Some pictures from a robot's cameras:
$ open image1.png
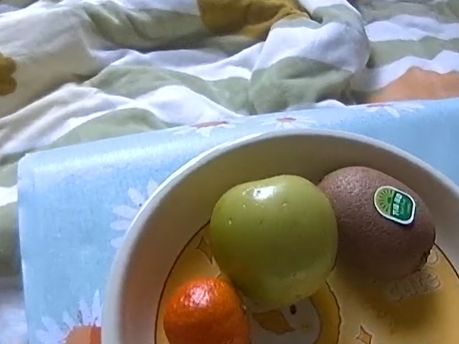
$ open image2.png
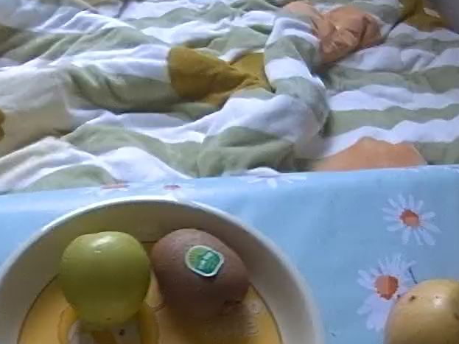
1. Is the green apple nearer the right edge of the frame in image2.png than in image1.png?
no
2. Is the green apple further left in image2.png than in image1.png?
yes
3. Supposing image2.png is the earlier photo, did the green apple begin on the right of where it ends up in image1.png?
no
